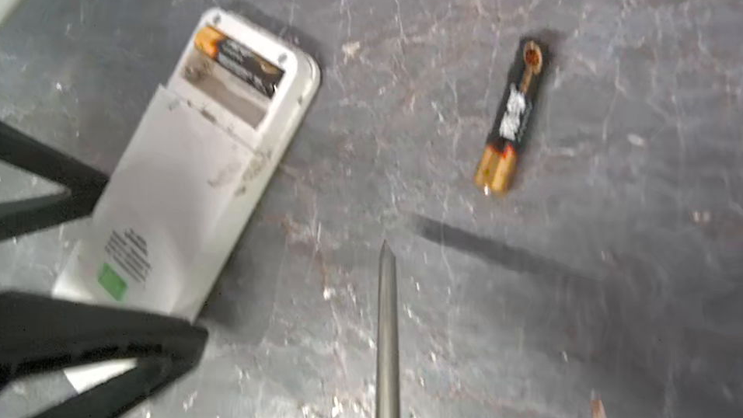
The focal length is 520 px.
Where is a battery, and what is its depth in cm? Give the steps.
Pixel: (524, 80)
Opposite edges: (488, 193), (540, 38)
Size in pixels = √((540 - 488)² + (193 - 38)²) = 163 px
Actual size ≈ 4.4 cm
Distance = focal length × actual size / size in pixels = 520 × 4.4 / 163 = 14.0 cm
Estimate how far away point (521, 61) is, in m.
0.149
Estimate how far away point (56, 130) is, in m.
0.244
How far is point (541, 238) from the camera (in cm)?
14.9
